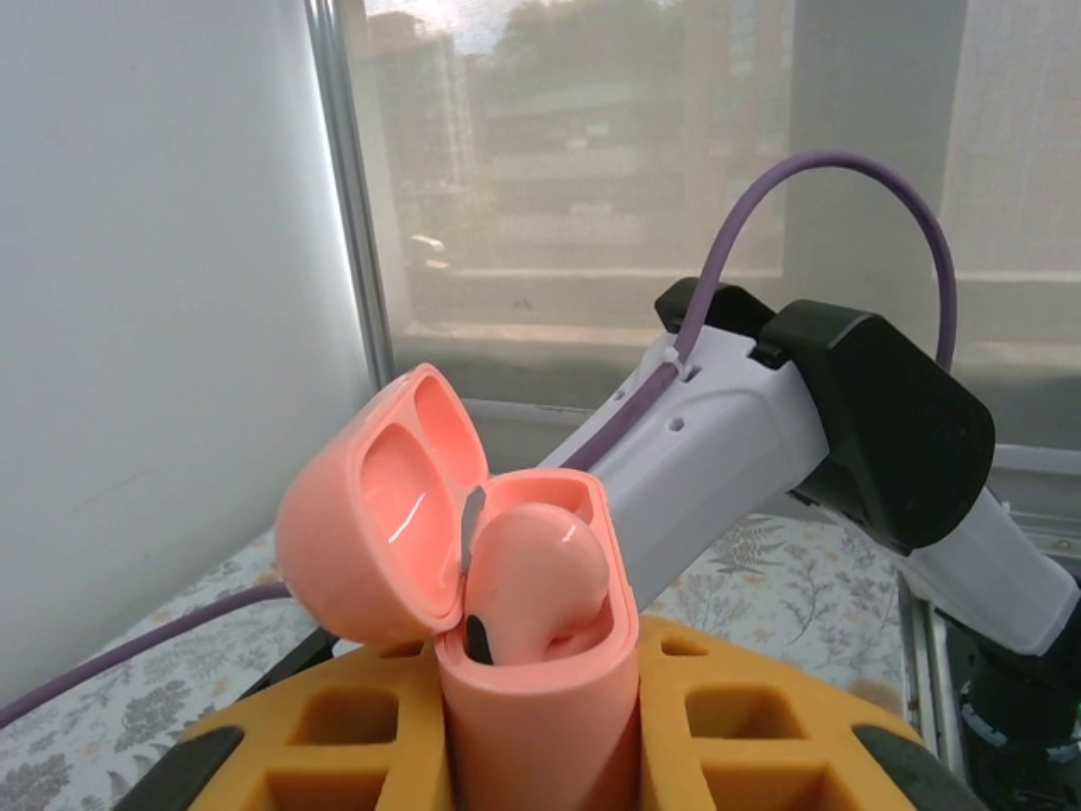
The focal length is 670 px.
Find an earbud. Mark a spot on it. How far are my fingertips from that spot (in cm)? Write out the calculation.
Where the fingertips would meet: at (546, 653), depth ≈ 9.3 cm
Earbud: at (537, 570), depth ≈ 6.7 cm
Forward = object depth - fingertip depth = 6.7 - 9.3 = -2.6 cm
Right of the fingertips ≈ -0.1 cm
Down from the fingertips ≈ -1.8 cm
Total distance = sqrt(forward^2 + right^2 + down^2) = sqrt((-2.6)^2 + (-0.1)^2 + (-1.8)^2) = 3.2 cm
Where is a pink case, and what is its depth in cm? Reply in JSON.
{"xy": [369, 519], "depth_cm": 6.1}
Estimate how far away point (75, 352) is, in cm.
64.2
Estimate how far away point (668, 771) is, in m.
0.058
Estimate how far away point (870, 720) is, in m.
0.063
